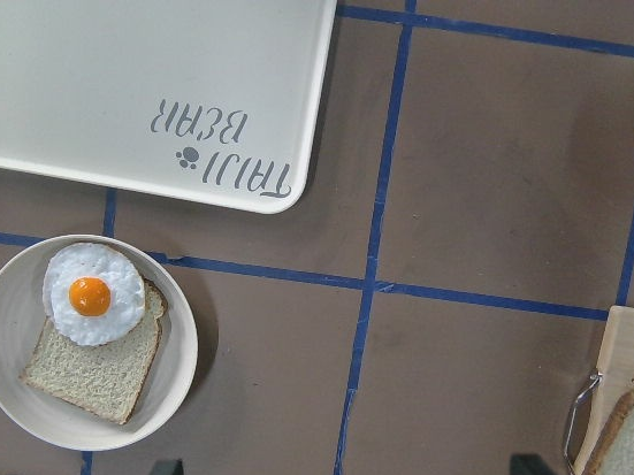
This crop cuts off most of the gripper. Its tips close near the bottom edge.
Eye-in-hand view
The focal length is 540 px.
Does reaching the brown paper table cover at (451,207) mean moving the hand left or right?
Right
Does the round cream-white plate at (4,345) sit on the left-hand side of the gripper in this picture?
Yep
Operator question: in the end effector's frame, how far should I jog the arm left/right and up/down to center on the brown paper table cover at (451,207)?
Right 4.8 inches and up 3.3 inches
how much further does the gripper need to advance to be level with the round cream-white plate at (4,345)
Roughly 12.8 inches
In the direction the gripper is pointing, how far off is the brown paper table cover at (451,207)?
Roughly 13.2 inches
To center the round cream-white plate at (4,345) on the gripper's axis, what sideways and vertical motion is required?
Left 11.3 inches and down 1.7 inches
